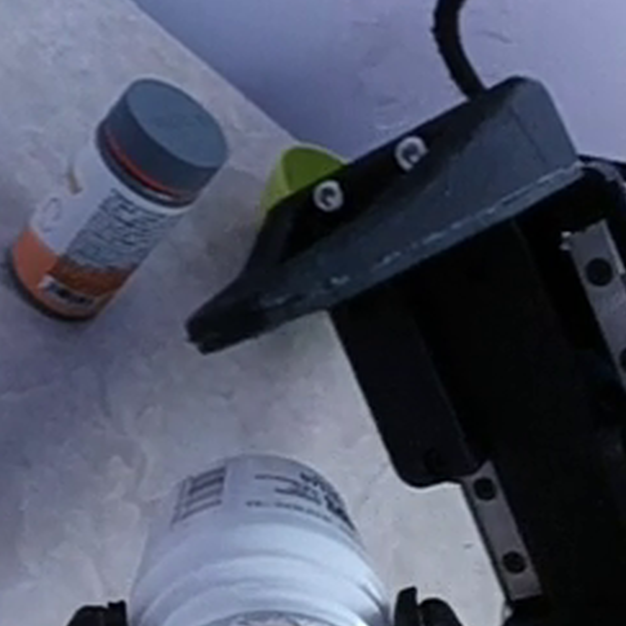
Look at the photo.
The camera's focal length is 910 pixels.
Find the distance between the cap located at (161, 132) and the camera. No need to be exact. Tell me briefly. Somewhere near 362 millimeters.
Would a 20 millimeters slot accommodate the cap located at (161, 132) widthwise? Nope.
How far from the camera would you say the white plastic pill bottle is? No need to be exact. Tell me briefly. About 80 millimeters from the camera.
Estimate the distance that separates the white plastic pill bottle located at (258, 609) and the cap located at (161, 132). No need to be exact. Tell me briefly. Close to 291 millimeters.
